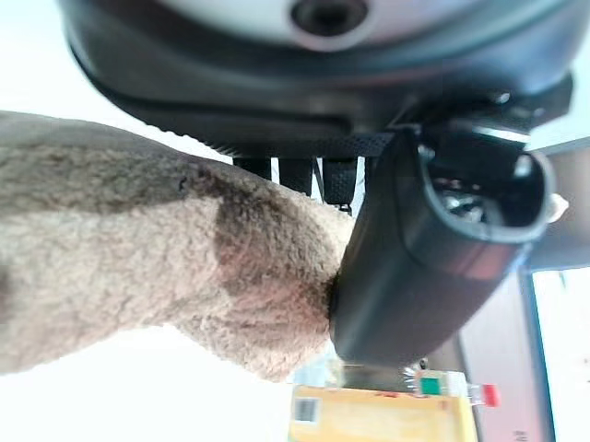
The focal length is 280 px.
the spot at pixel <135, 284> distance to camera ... 0.073 meters
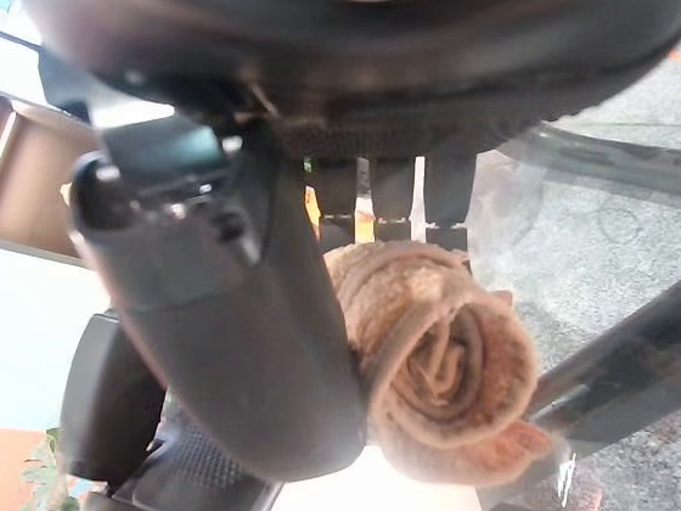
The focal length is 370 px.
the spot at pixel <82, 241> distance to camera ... 0.063 meters
